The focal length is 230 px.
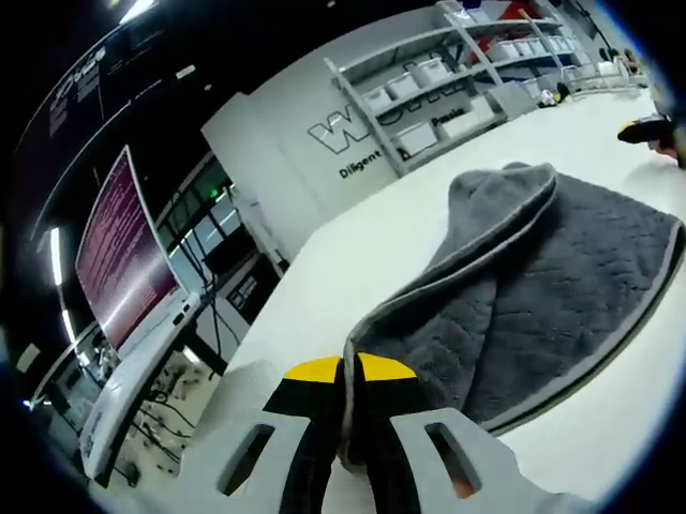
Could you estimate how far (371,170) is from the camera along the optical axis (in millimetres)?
2544

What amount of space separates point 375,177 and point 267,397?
263.9 centimetres

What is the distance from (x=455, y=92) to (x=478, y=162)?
2601 millimetres

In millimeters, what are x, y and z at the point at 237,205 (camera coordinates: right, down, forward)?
(-1252, -589, 2320)

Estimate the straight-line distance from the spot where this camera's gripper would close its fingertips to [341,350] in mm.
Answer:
103

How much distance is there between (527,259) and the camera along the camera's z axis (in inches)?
5.07

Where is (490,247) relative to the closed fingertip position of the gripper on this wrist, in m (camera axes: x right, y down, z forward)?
(0.102, -0.057, 0.012)

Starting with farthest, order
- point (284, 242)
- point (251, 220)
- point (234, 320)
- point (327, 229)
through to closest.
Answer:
point (284, 242)
point (251, 220)
point (234, 320)
point (327, 229)

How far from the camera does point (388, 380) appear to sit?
0.248 ft

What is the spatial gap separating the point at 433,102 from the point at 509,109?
107.8 cm

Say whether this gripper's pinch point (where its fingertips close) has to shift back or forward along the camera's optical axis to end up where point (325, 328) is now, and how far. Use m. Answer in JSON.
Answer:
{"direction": "forward", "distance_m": 0.151}

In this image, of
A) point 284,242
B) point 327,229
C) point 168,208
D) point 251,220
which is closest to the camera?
point 327,229

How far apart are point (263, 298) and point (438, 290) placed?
7.668 feet

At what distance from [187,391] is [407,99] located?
4.286m

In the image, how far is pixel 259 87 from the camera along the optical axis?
216.3 cm

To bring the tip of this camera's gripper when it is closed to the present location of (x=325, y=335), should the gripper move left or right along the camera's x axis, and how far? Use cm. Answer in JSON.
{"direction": "left", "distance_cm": 2.4}

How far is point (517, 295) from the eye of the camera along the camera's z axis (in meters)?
0.119

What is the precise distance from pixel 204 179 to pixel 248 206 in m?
1.625

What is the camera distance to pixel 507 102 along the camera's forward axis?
4.350 feet

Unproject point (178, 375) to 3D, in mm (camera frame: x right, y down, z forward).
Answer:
(-2693, 1885, 2488)

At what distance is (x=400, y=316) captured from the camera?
0.135 meters

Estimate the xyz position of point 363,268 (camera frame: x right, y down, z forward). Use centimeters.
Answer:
(2.6, 1.8, 36.7)

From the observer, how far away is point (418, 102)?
7.121 ft

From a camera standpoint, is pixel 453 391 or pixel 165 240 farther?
pixel 165 240

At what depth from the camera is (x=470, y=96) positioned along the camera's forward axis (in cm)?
205.8

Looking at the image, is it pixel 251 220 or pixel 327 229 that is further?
pixel 251 220

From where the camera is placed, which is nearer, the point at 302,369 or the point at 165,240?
the point at 302,369
